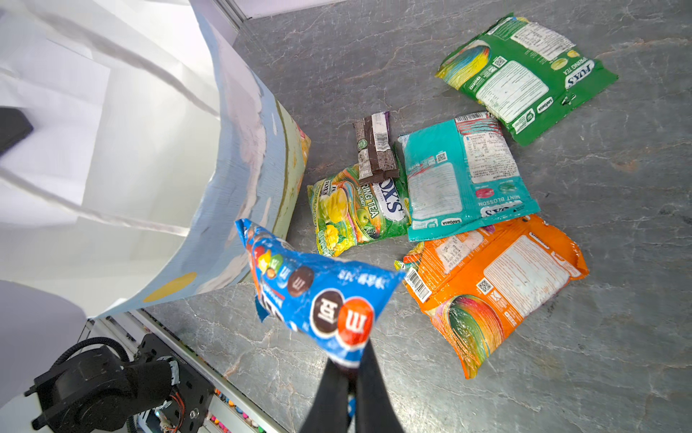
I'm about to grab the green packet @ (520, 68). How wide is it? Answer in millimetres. Probably around 151 mm.
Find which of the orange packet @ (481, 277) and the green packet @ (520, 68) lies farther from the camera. The green packet.
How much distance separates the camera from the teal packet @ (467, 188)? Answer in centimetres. Close to 27.9 cm.
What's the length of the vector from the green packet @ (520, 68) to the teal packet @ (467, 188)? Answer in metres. Around 0.158 m.
